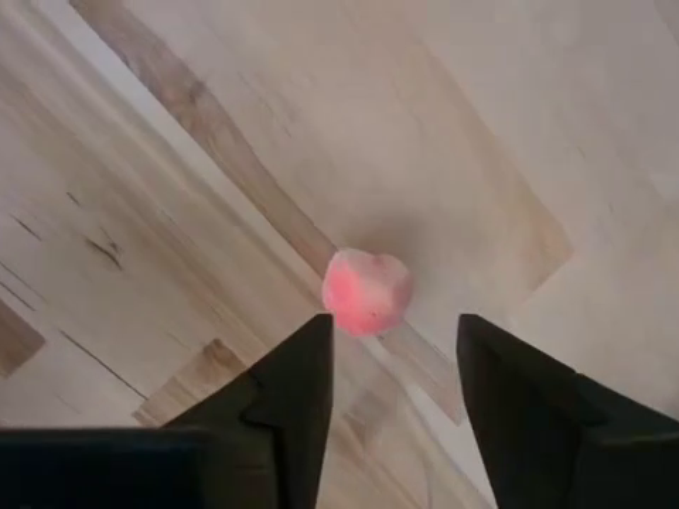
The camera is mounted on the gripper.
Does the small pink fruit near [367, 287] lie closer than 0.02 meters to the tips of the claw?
nope

